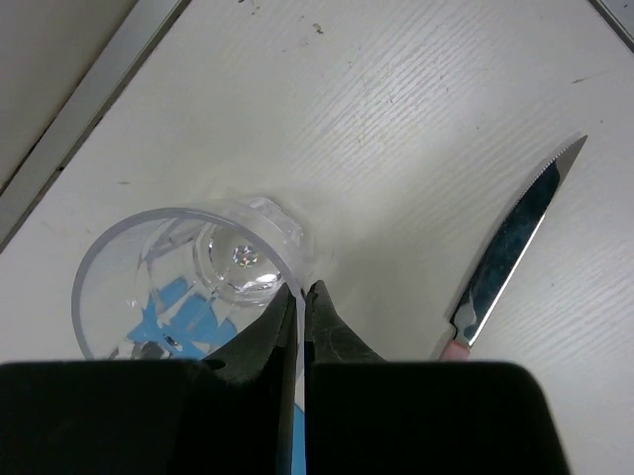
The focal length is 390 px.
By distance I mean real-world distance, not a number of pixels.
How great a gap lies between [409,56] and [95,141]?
0.667 ft

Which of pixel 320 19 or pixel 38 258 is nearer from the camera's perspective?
pixel 320 19

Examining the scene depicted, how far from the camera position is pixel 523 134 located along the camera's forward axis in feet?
0.648

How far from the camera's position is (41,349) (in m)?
0.299

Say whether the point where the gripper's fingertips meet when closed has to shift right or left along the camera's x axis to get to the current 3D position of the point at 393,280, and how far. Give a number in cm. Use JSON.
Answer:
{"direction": "right", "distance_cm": 4.8}

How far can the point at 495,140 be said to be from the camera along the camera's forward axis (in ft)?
0.659

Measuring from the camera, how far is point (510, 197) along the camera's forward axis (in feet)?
0.669

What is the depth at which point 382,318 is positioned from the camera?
0.762 feet

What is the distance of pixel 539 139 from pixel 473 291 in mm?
86

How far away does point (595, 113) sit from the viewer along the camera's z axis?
18.9cm

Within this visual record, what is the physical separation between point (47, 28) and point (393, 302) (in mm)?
249

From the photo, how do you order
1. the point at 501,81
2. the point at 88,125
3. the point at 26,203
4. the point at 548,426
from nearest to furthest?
the point at 548,426 → the point at 501,81 → the point at 88,125 → the point at 26,203

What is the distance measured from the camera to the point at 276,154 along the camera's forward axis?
0.749 feet

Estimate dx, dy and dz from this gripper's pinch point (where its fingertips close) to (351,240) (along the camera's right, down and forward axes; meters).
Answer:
(0.024, -0.019, 0.079)

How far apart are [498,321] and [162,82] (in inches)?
9.54

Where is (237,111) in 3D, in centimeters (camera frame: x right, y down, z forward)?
(-4.8, -7.6, 22.9)

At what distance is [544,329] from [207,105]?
0.759ft

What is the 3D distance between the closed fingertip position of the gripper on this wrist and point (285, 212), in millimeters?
93

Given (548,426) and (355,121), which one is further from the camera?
(355,121)

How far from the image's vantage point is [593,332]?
0.684 ft

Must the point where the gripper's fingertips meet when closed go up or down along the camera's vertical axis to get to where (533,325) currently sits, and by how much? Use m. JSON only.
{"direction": "down", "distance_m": 0.028}

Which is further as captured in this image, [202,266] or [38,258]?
[38,258]

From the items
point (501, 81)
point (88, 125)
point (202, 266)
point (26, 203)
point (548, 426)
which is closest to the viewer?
point (548, 426)

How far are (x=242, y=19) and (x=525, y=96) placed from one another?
0.158 metres

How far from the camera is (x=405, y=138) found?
0.211 m

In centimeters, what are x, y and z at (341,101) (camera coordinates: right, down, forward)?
(1.2, -7.6, 21.5)

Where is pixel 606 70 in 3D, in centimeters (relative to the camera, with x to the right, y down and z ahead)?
(13.7, -8.1, 18.4)
